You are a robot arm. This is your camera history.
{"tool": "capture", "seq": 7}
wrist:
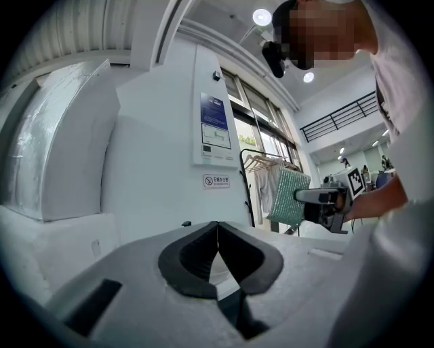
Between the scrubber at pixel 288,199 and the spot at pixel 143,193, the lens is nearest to the scrubber at pixel 288,199.
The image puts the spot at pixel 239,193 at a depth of 91.4 cm.
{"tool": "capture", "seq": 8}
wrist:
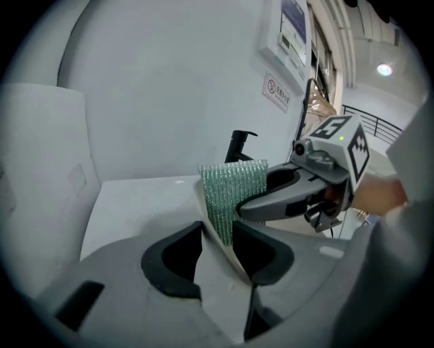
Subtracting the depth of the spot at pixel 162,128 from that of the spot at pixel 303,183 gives -16.3 cm.
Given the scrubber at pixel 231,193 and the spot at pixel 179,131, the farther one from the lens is the spot at pixel 179,131.
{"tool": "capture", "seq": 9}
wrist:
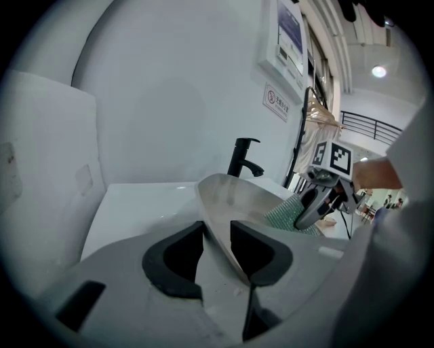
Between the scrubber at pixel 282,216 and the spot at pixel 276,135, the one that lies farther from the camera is the spot at pixel 276,135.
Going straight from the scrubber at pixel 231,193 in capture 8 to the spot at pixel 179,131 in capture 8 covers 25.6 cm.
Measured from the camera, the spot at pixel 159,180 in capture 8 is 27.6 cm away.
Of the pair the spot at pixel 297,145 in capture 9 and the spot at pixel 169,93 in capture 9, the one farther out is the spot at pixel 297,145 in capture 9.
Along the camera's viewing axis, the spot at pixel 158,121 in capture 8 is 24.5 cm out.
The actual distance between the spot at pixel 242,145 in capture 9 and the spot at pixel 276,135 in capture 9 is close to 36.7 cm.
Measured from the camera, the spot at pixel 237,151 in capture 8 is 27.7 cm away.
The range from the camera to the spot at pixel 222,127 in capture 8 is 34.6 cm.
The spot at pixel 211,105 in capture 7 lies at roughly 100.3 cm from the camera.
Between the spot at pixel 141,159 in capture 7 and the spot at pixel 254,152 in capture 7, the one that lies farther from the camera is the spot at pixel 254,152 in capture 7.
